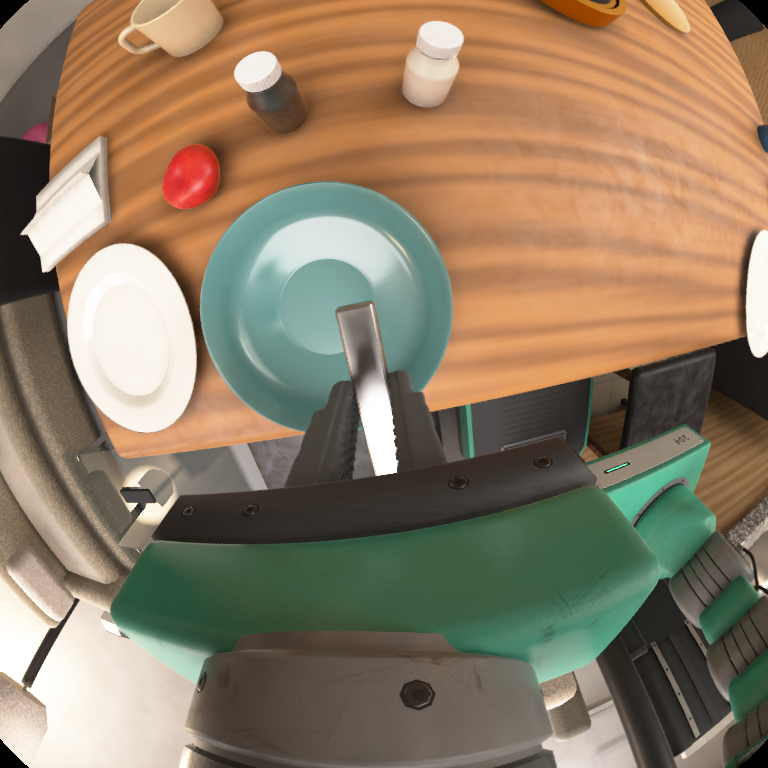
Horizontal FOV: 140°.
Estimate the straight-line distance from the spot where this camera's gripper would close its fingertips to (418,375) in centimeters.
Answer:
10.1

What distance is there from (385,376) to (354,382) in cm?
1.8

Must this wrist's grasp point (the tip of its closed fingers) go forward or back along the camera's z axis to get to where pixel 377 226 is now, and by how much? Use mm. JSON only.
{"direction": "forward", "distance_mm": 67}

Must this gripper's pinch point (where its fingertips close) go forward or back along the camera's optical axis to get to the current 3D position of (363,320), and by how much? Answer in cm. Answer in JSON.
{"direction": "back", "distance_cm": 1.9}

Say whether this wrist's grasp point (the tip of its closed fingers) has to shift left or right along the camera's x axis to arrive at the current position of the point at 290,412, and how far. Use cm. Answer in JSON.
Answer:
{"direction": "left", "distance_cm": 8.3}

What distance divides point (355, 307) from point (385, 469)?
10.4cm

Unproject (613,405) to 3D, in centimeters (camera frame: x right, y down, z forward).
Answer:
(107.9, 10.1, 120.8)

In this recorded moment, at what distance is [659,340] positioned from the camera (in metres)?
0.314

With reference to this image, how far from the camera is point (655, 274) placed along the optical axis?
0.283 meters

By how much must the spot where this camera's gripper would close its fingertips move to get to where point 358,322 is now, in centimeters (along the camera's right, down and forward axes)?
(-0.8, -3.9, -1.9)

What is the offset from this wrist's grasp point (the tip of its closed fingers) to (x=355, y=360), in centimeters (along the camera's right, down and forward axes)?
(-1.0, -1.9, -1.1)

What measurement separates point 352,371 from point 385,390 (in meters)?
0.022

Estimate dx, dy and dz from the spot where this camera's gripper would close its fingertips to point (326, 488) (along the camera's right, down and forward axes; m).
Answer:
(-0.008, 0.019, -0.112)

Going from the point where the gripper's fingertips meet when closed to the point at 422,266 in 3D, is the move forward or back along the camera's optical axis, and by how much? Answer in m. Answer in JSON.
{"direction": "forward", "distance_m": 0.072}

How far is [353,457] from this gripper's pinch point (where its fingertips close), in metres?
0.052

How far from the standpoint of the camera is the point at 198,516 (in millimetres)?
68

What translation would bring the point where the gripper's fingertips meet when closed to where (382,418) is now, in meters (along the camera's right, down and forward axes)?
(0.005, 0.014, 0.002)

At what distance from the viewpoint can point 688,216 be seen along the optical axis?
249mm

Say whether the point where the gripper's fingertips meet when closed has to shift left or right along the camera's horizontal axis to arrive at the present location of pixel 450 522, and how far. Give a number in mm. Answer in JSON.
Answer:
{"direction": "right", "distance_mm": 19}

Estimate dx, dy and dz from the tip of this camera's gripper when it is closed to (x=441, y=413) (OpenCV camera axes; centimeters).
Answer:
(22.8, 10.8, 101.5)
